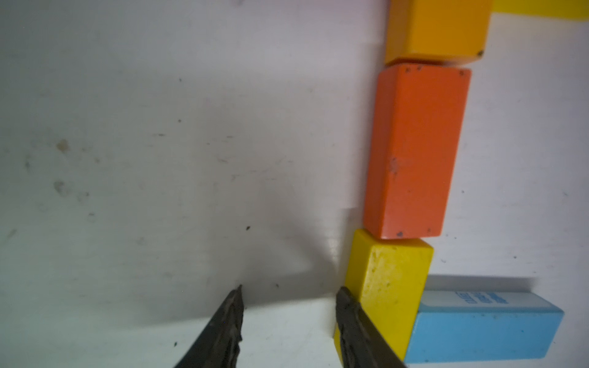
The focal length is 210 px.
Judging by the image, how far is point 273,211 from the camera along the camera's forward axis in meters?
0.089

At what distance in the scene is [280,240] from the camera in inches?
3.65

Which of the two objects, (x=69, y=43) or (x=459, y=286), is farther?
(x=459, y=286)

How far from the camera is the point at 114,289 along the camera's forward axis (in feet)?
0.287

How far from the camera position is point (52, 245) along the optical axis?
80mm

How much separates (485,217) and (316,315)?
0.095m

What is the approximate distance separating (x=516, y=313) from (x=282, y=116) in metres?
0.143

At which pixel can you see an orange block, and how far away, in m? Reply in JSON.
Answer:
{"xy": [414, 152], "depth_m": 0.076}

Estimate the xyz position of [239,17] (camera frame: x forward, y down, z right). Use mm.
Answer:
(70, -52, -18)

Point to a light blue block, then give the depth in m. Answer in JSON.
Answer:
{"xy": [477, 331], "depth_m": 0.102}

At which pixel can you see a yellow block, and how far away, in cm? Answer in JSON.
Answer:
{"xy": [388, 287], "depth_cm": 8.7}

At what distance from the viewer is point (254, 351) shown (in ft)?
0.344

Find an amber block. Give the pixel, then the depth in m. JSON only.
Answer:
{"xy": [436, 28], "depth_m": 0.066}

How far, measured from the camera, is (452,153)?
77 millimetres

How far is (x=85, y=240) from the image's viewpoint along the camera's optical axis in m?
0.081

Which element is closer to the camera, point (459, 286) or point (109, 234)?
point (109, 234)

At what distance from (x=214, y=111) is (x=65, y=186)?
61mm

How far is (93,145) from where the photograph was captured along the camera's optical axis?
0.074 m

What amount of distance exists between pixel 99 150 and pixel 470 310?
6.69 inches

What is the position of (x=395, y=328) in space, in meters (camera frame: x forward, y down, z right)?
(0.092, 0.062, 0.047)
